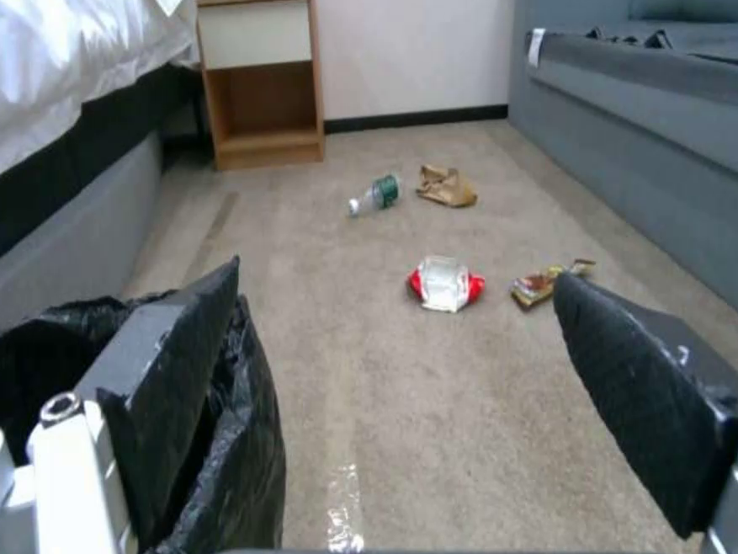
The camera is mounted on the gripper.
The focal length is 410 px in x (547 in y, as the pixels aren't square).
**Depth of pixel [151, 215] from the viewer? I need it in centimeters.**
121.0 centimeters

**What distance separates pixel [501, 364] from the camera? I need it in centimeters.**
68.9 centimeters

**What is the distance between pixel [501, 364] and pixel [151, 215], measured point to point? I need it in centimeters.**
104.3 centimeters

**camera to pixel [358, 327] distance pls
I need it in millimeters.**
779 millimeters

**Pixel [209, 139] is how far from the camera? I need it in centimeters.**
178.9 centimeters

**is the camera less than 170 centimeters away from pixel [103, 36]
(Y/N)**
Y

